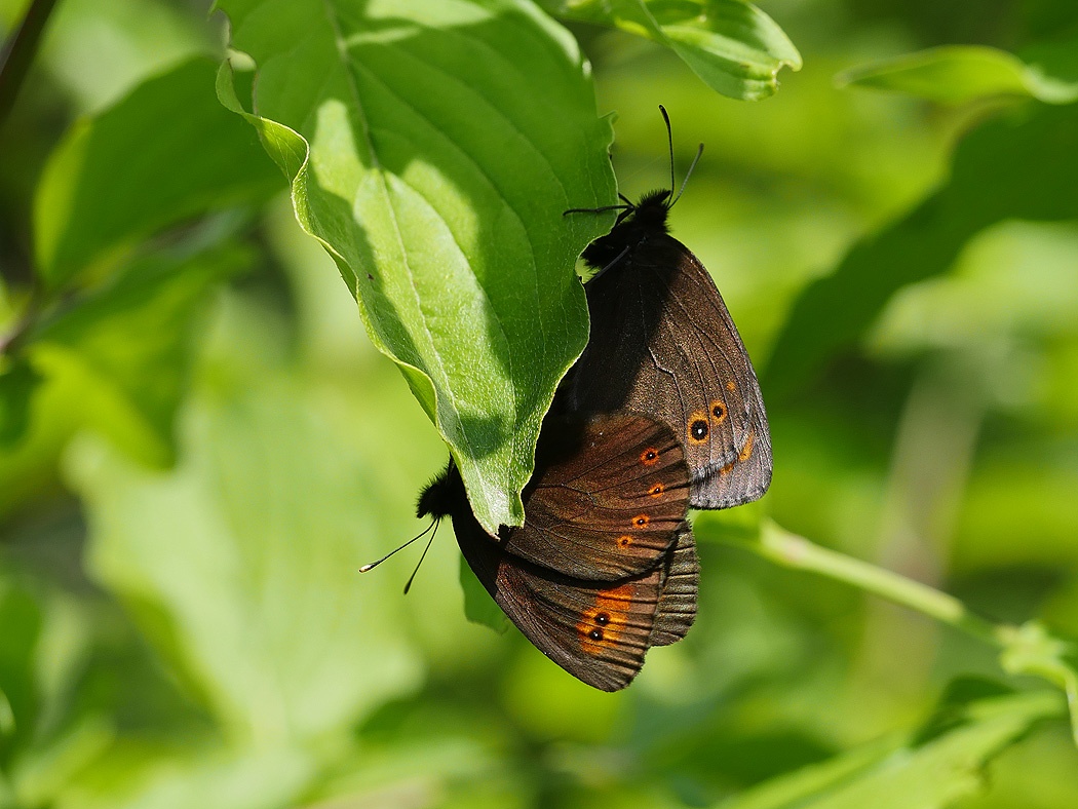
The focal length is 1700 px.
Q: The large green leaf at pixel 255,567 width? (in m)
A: 0.04 m
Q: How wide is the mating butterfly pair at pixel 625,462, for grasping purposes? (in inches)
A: 1 in
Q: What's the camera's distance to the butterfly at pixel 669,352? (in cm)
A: 14 cm
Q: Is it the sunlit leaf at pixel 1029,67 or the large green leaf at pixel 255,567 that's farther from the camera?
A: The large green leaf
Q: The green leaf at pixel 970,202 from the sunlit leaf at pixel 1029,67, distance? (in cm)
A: 2 cm
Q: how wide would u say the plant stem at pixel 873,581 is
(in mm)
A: 2 mm
